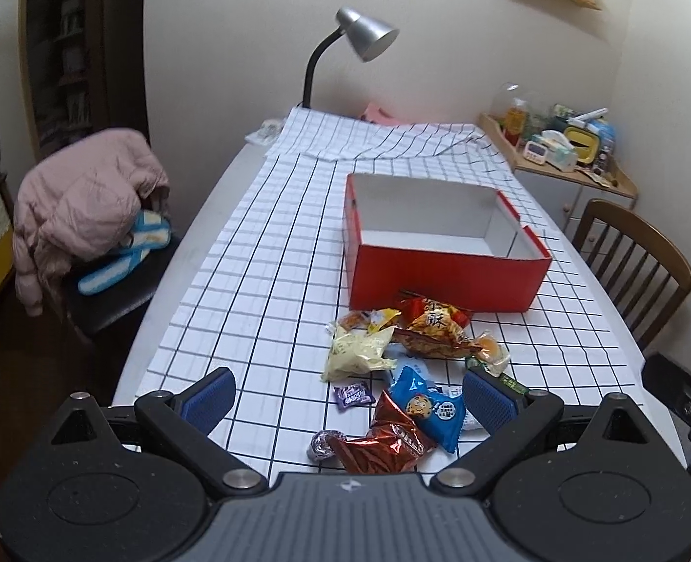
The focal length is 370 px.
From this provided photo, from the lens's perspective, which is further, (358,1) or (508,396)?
(358,1)

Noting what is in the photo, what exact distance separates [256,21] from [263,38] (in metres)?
0.07

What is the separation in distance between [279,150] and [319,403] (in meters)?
0.75

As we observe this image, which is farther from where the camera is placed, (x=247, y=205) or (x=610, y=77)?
(x=610, y=77)

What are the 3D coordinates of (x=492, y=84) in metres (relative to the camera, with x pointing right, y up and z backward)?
(0.541, 0.728, -1.135)

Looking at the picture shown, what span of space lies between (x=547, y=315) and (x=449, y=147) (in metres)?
0.68

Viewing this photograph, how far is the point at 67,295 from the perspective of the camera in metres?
0.85

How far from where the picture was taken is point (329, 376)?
1.311 ft

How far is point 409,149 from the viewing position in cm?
102.1

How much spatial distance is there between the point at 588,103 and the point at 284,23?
1223 mm

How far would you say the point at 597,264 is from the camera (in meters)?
1.04

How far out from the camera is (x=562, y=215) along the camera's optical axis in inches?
43.46

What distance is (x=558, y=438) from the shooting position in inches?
3.27

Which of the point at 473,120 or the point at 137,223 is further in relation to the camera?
the point at 473,120

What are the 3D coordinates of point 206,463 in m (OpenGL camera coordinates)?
(-0.028, -0.037, -0.063)

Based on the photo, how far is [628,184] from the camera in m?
1.07

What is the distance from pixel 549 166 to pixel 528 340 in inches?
33.31

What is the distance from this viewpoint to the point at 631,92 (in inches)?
38.58

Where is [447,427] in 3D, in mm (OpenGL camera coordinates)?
(102, -147, -336)

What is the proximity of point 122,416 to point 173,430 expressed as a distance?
2.5cm

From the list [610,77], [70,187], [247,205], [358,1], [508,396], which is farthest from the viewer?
[610,77]

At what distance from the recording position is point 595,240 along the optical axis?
103.4 cm

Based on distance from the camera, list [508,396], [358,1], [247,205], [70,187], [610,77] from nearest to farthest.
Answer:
1. [508,396]
2. [247,205]
3. [70,187]
4. [358,1]
5. [610,77]
